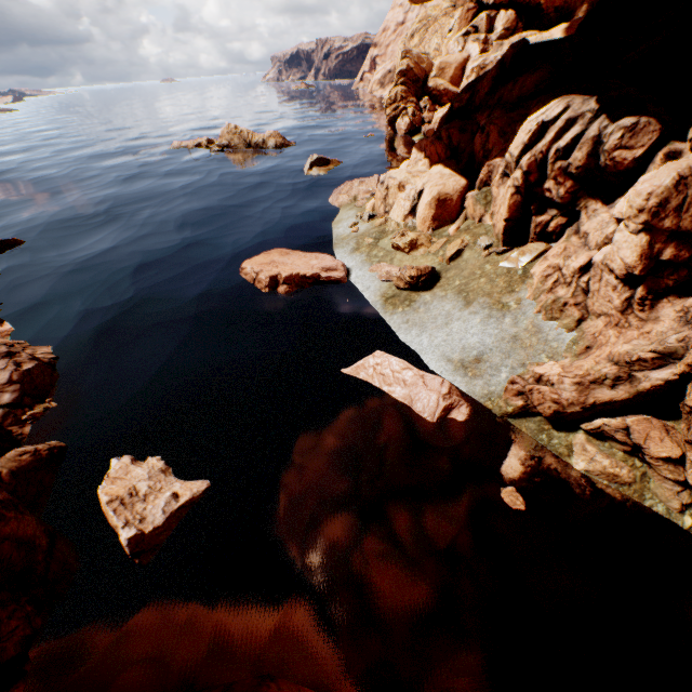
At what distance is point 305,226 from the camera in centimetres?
2152

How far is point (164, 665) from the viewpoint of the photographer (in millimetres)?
6055

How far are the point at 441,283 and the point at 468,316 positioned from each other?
2167mm

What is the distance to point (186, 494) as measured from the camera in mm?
8242

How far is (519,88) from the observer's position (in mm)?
15023

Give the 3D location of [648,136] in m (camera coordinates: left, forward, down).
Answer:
(-7.85, 8.98, -5.43)

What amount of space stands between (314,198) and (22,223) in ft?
70.3

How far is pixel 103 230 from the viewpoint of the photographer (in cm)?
2325

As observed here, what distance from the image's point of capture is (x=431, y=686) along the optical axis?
5.65 meters

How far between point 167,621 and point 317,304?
10.9m

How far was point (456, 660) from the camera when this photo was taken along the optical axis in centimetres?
588

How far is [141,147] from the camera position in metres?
48.2

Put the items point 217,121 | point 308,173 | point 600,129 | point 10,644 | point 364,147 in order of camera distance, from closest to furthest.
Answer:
point 10,644 < point 600,129 < point 308,173 < point 364,147 < point 217,121

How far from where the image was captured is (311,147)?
41000mm

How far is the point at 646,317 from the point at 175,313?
1573 centimetres

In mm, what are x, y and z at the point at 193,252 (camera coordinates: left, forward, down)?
(8636, 19531, -5280)

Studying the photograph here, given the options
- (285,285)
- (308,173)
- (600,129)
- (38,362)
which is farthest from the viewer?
(308,173)

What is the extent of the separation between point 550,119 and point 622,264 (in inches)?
222

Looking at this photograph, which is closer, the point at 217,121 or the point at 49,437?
the point at 49,437

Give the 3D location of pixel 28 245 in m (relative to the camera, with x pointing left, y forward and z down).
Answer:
(20.02, 21.83, -6.31)

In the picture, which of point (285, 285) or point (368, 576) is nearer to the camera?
point (368, 576)

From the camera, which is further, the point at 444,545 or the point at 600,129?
the point at 600,129

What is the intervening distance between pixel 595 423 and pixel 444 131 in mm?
15635
